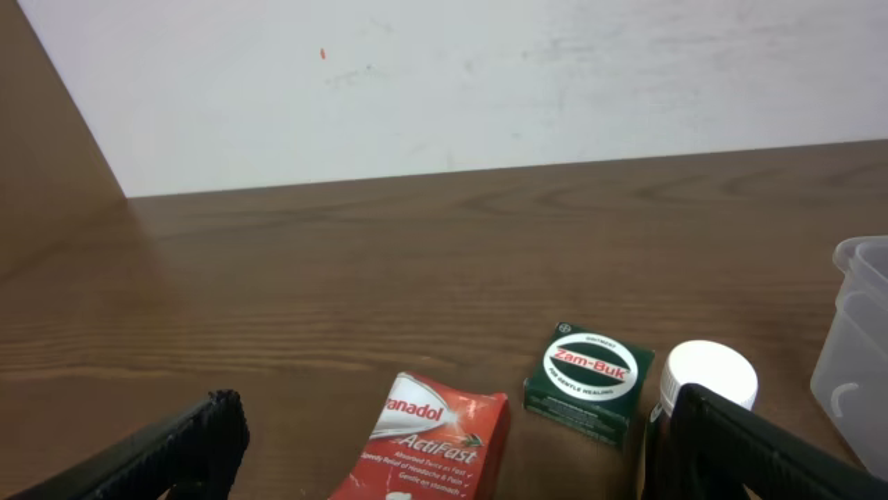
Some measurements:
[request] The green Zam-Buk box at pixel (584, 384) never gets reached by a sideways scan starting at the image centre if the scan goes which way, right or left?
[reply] Left
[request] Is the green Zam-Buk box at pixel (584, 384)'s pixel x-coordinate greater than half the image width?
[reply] Yes
